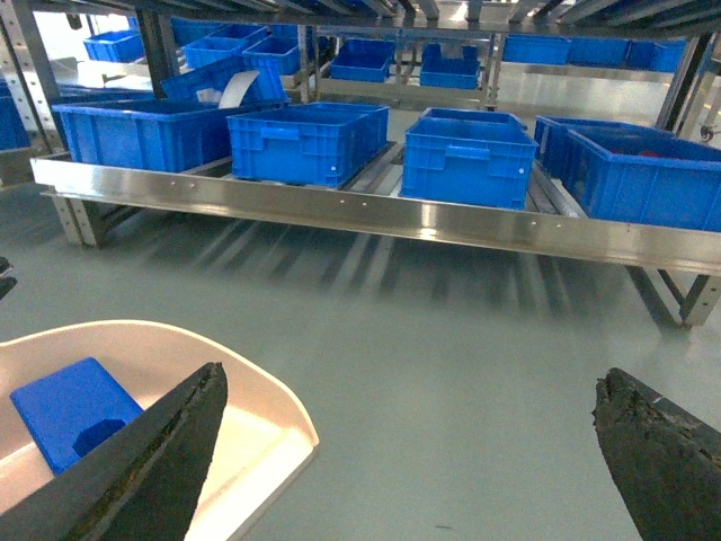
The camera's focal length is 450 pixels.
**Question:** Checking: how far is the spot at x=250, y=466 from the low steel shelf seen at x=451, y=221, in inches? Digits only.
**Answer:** 37.3

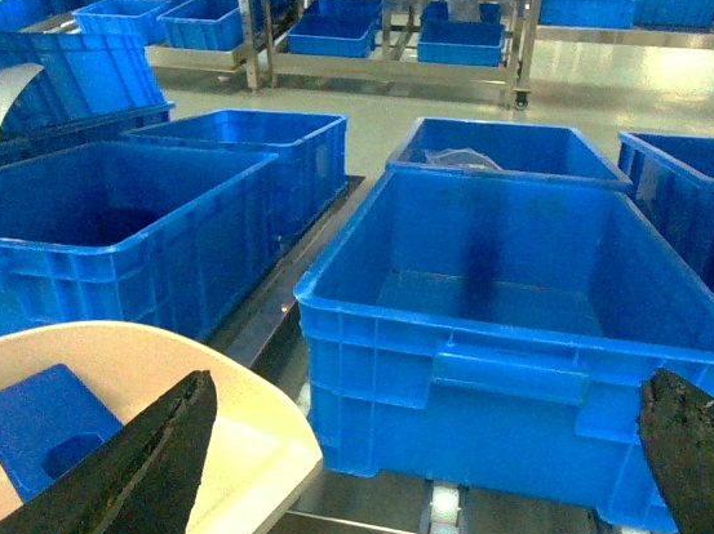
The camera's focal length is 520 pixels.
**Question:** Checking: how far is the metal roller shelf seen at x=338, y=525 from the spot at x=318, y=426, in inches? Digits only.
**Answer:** 3.2

